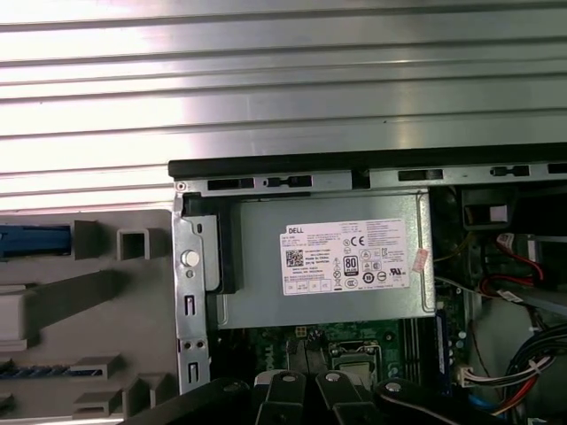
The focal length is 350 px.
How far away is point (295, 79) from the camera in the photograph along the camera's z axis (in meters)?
0.376

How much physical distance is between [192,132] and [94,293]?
186mm

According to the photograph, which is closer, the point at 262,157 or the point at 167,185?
the point at 262,157

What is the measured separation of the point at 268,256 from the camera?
0.212 m

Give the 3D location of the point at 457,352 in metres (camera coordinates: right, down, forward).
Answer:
(0.175, 0.137, 0.348)

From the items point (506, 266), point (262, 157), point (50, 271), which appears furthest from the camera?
point (50, 271)

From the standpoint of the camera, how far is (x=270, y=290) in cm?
21.2

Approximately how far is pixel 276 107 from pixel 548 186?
0.833 ft

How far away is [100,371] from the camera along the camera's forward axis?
338 millimetres

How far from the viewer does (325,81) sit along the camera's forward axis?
14.81 inches

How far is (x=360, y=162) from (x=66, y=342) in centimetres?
34.8

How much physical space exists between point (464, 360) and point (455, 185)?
229 millimetres

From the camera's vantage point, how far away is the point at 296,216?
0.698 feet

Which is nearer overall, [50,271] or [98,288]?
[98,288]

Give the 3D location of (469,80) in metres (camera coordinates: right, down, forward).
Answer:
(0.203, -0.149, 0.379)

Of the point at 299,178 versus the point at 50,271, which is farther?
the point at 50,271

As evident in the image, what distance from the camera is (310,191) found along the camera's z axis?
204 millimetres

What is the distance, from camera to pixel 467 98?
1.241 feet

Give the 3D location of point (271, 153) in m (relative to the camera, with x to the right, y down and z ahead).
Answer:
(-0.013, -0.067, 0.373)

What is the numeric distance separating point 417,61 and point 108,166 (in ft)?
1.154

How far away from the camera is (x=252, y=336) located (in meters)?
0.351

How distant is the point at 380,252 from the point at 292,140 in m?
0.197

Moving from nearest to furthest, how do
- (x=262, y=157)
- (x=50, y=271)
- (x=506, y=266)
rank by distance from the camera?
1. (x=262, y=157)
2. (x=506, y=266)
3. (x=50, y=271)
